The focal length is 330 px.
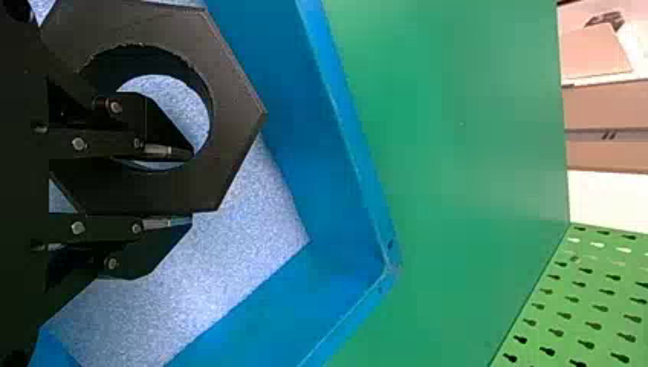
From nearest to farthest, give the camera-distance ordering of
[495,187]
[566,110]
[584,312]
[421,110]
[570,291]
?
1. [421,110]
2. [495,187]
3. [584,312]
4. [570,291]
5. [566,110]

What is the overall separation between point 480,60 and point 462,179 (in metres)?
0.183

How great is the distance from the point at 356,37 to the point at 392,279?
239mm

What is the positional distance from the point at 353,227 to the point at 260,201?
0.082 metres

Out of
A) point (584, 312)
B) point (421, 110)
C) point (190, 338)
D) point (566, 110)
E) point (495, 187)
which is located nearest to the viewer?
point (190, 338)

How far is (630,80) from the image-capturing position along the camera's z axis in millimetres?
1749

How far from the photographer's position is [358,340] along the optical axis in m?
0.403

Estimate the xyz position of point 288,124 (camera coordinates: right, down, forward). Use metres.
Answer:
(-0.028, -0.046, 0.247)

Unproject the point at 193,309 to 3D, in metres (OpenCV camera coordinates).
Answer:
(-0.102, 0.095, 0.253)

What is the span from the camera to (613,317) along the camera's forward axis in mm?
656

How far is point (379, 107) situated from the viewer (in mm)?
371

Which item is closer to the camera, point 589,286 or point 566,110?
point 589,286

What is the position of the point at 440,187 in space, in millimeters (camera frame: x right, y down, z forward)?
(165, 1, 471)

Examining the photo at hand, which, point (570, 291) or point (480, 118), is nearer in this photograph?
point (480, 118)

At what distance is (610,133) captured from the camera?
1.418 meters

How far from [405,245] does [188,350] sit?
0.931 ft

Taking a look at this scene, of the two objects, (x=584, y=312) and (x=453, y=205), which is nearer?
(x=453, y=205)

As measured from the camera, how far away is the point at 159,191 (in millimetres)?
134

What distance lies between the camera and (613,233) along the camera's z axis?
82.7 cm

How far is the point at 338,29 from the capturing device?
320 mm

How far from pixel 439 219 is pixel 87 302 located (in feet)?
1.372

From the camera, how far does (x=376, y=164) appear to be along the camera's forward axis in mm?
379

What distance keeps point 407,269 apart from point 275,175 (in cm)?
25.1
